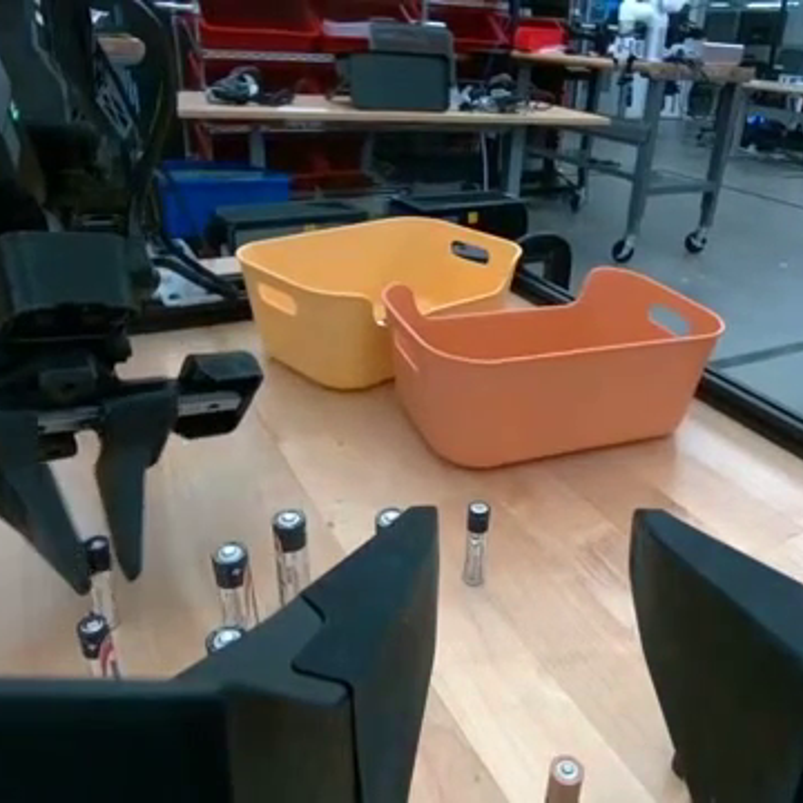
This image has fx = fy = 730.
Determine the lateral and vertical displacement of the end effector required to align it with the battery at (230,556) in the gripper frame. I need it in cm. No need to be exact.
left: 11; down: 10

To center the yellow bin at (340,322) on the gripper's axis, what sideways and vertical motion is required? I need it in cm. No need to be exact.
left: 10; down: 6

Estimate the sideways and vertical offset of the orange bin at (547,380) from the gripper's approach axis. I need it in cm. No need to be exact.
right: 3; down: 8

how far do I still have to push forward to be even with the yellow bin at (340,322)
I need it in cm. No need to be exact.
37

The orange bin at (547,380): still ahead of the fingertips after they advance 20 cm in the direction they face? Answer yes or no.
yes

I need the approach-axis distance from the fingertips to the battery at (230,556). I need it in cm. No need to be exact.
15

